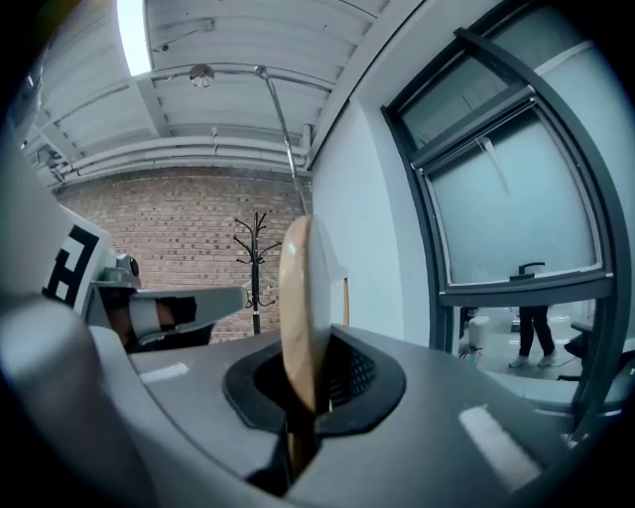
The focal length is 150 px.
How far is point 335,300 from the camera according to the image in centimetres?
118.1

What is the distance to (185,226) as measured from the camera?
1201 millimetres

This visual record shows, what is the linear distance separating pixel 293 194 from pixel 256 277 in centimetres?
110.0

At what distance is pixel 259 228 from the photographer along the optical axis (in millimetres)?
1122

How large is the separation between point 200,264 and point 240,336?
792 mm

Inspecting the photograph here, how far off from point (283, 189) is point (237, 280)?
3.707ft

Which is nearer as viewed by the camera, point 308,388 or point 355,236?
point 308,388

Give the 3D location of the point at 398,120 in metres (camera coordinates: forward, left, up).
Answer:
(0.942, -0.650, 1.079)

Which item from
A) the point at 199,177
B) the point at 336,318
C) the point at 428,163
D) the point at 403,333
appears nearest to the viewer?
the point at 403,333

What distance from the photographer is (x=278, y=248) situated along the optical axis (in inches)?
59.91

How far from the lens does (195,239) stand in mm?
1228

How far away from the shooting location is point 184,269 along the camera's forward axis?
1137 millimetres

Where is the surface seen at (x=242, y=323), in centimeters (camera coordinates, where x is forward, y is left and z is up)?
(125.6, 74.6, -71.4)

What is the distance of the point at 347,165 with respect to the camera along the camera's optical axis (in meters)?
1.044

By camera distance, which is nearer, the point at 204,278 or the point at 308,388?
the point at 308,388

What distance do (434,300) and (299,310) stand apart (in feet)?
2.864

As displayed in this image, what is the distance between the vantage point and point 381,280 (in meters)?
0.733
